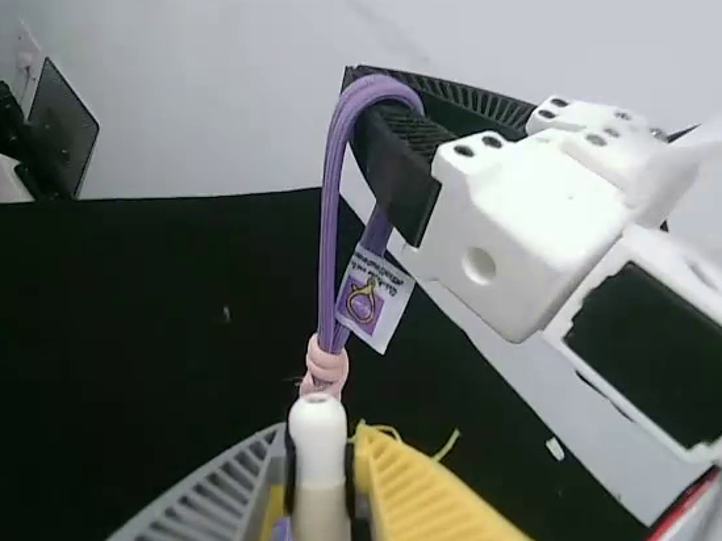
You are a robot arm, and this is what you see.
**Let me know the depth of point [396, 89]. I need it in inches.**
Approx. 8.5 inches

**Which is closer to the camera if you compare point [149, 323] and point [74, 439]?**
Point [74, 439]

**how far away is point [133, 495] from the camera in this shot
I need it in inches.**
Approx. 16.3 inches

**is point [211, 440] further away than 30 inches from cam**
No

**Estimate the camera's range to point [150, 338]. I need it in inches.**
Approx. 20.1 inches

**Estimate depth: point [403, 363]. I need it in inches.**
Approx. 24.1 inches

**Let me check the distance from point [396, 89] to point [133, 495]. I need it in inches.**
Approx. 13.5 inches

**what is distance between point [403, 363] and point [150, 338]
I need it in inches.**
Approx. 9.8 inches

